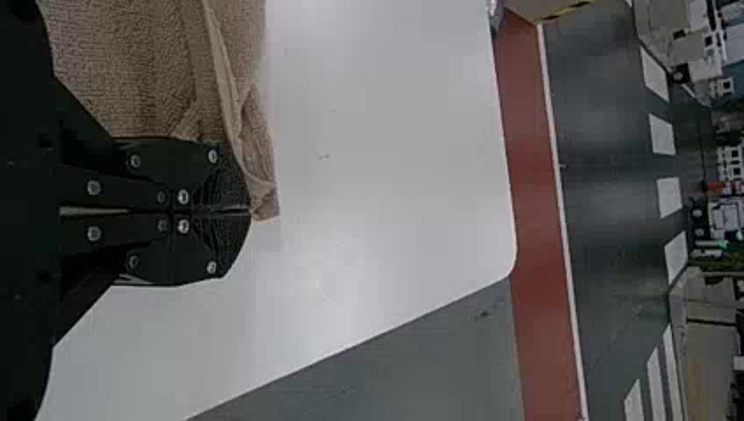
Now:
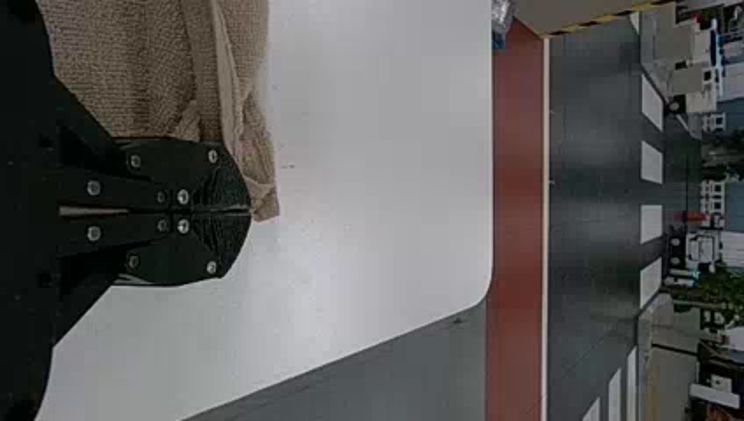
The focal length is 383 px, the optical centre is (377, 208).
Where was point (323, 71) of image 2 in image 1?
[341, 69]
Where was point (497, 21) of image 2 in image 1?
[490, 14]
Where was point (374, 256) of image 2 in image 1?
[406, 237]
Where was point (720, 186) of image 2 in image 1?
[737, 151]
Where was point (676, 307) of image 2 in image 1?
[707, 279]
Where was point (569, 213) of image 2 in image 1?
[583, 194]
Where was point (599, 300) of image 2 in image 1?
[625, 280]
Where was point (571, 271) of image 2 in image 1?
[592, 252]
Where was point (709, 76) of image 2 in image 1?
[710, 41]
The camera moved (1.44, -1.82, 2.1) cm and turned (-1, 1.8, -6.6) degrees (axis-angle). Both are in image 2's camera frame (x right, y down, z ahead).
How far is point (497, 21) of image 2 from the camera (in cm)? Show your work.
Same point in image 1: (490, 14)
Lens distortion: small
Corrected for the turn = (490, 14) rotated by (1, -1.8, 6.6) degrees = (500, 21)
Shift in x = 500 − 497 = 3 px, too small to triangulate
Depth by eye ≈ 189.4 cm
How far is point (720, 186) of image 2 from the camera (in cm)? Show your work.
Same point in image 1: (737, 151)
Lens distortion: small
Corrected for the turn = (737, 151) rotated by (1, -1.8, 6.6) degrees = (720, 186)
Shift in x = 720 − 720 = 0 px, too small to triangulate
Depth by eye ≈ 1093.5 cm
